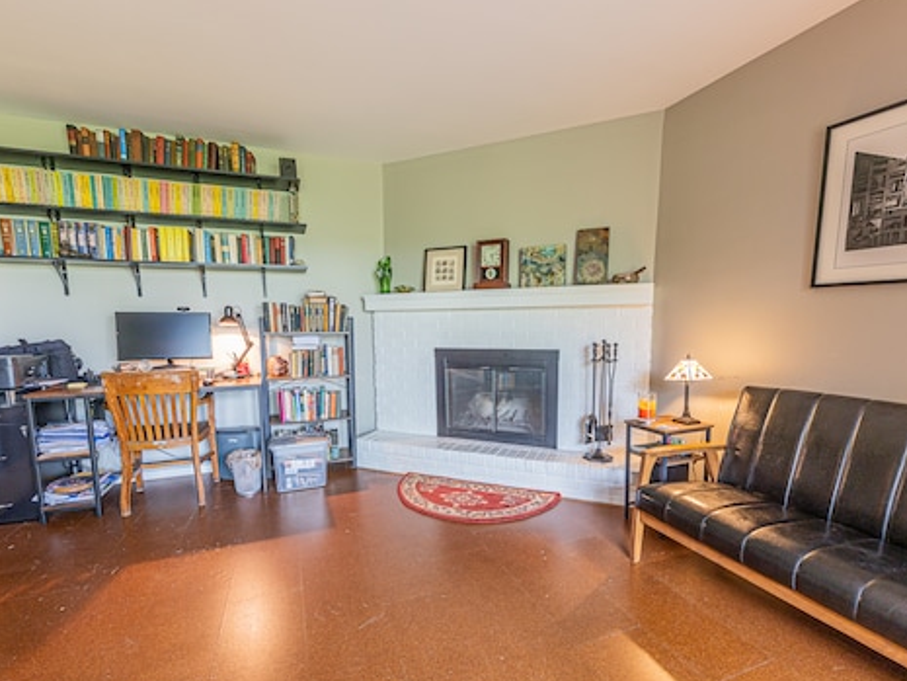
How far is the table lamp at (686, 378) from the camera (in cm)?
250.4
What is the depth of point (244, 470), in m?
3.139
